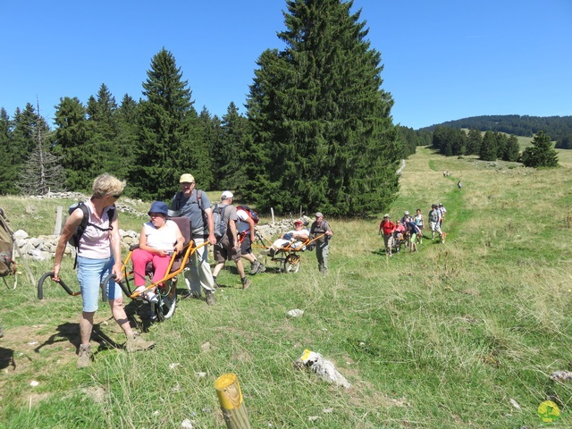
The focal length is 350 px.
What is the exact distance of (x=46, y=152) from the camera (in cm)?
3231

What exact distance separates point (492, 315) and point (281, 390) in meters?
3.73

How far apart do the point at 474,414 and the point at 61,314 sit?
18.5ft

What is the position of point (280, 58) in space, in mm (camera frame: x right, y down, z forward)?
(-380, -10205, 23062)

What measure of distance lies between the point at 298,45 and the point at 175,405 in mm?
23364

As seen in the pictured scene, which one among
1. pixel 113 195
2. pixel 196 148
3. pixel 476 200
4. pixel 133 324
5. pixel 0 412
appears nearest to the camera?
pixel 0 412

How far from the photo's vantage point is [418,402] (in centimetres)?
337

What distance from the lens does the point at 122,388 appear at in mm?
3203

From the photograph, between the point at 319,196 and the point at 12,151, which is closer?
the point at 319,196

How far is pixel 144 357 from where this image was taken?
3.90 m

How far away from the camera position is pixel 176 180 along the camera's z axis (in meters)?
32.2

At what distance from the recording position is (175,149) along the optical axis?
104 feet

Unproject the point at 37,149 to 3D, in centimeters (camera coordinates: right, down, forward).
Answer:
(-2214, -579, 3147)

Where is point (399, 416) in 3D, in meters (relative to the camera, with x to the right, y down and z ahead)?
(1.00, 1.79, 3.12)

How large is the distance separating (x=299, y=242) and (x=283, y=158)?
1385 centimetres

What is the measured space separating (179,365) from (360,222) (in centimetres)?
2007

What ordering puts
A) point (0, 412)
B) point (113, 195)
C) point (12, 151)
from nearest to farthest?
1. point (0, 412)
2. point (113, 195)
3. point (12, 151)

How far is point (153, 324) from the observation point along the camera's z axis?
4988 mm

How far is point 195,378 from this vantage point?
3.50 m

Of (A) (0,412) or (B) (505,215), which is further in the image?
(B) (505,215)

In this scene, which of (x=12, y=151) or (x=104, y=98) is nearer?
(x=12, y=151)

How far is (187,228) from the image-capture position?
575 cm

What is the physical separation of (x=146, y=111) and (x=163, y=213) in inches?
1170
